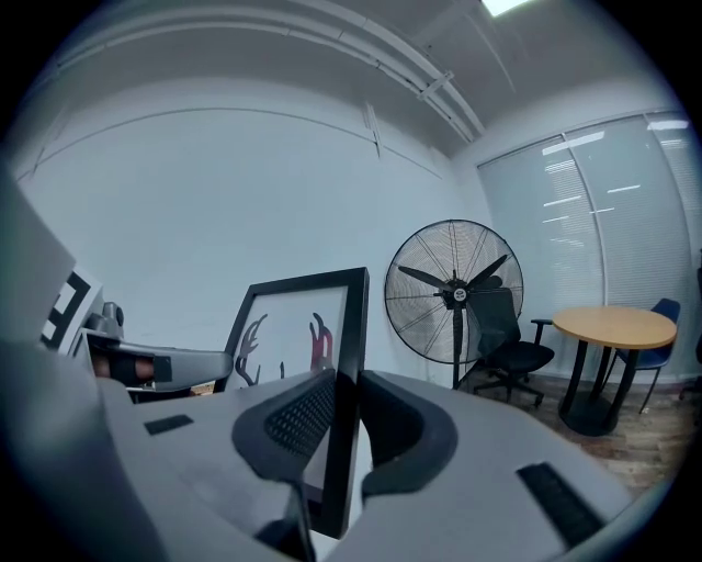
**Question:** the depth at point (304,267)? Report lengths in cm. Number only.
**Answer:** 66.8

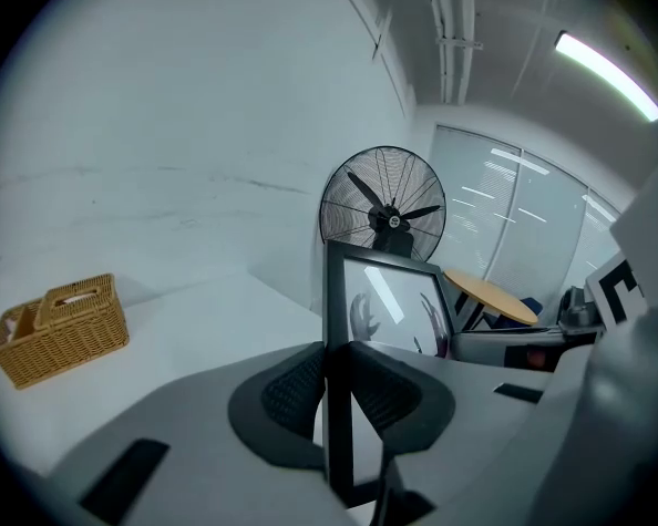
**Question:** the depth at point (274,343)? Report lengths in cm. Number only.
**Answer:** 31.9

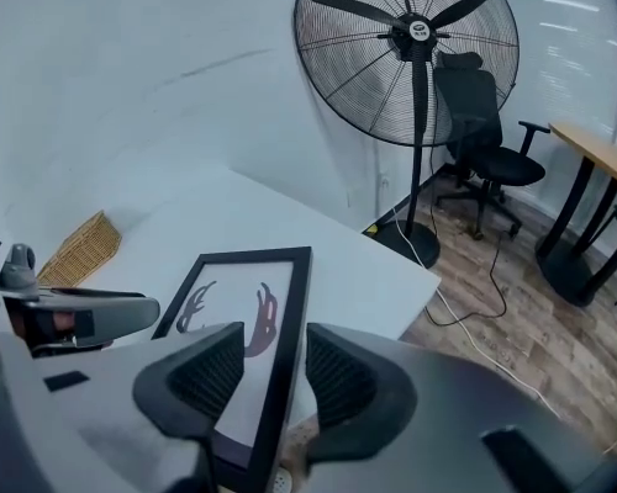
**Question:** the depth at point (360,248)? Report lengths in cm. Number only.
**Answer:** 20.0

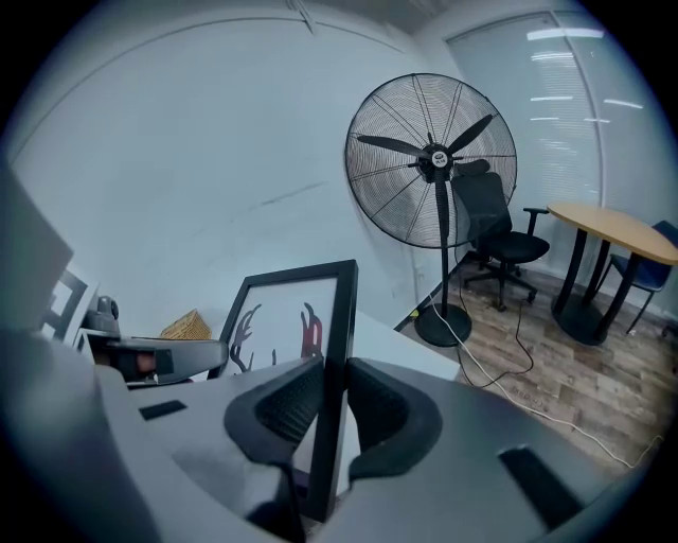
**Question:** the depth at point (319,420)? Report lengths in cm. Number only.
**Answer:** 9.2

